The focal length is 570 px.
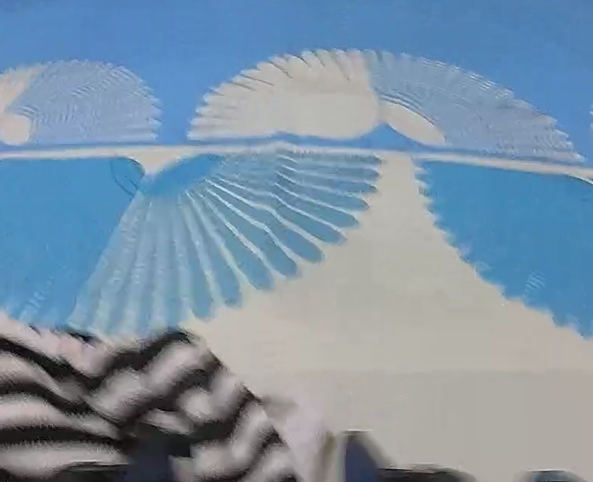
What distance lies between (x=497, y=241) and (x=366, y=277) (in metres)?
0.08

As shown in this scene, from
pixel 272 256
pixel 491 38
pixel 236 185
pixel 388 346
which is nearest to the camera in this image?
pixel 388 346

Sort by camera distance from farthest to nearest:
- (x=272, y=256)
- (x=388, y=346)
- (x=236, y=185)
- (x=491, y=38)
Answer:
(x=491, y=38)
(x=236, y=185)
(x=272, y=256)
(x=388, y=346)

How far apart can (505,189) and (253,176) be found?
152 mm

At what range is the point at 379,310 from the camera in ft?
0.86

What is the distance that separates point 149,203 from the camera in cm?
32.4

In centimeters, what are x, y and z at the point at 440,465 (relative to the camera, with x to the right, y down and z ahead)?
(5.6, 8.4, 20.3)

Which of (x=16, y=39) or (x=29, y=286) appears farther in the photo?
(x=16, y=39)

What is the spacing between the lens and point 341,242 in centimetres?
29.6

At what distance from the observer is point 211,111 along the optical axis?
1.309 ft

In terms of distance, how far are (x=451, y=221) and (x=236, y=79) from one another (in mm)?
215

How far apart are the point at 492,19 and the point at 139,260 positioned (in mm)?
455

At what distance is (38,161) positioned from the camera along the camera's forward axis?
36.1 cm

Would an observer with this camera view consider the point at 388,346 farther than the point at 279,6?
No

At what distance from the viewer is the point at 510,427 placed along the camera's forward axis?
21.5 cm

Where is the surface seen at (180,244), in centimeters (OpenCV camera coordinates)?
(-6.0, 0.2, 29.6)

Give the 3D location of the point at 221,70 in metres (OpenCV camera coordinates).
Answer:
(-0.059, -0.139, 0.448)

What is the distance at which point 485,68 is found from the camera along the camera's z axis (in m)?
0.46

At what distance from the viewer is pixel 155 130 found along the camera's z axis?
38.3cm

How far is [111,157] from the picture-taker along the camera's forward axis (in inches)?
14.14

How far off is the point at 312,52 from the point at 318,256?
0.25 m

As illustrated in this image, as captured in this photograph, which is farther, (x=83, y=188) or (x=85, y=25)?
(x=85, y=25)
